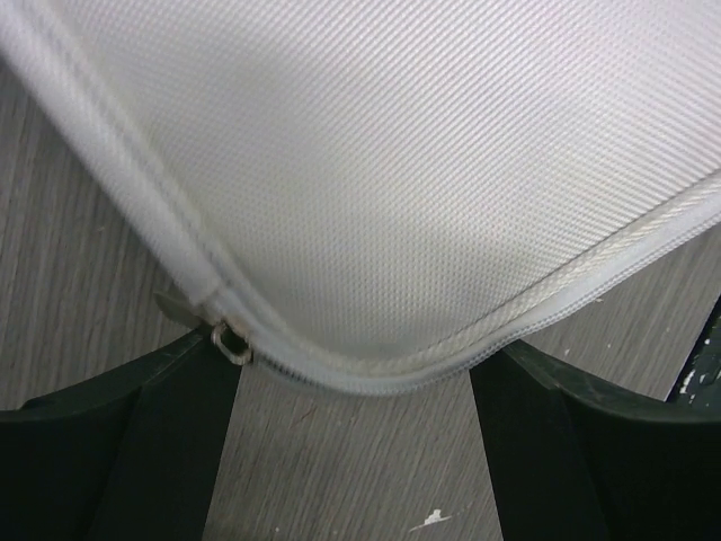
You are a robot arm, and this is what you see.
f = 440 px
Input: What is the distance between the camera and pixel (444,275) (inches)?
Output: 5.3 in
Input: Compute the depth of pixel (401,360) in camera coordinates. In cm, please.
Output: 14.0 cm
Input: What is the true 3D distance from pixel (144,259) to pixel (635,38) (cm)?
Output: 19.8 cm
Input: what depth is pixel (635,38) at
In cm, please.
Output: 13.8 cm
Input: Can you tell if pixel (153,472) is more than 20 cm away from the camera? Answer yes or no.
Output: no
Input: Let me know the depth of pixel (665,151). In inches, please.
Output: 5.3 in
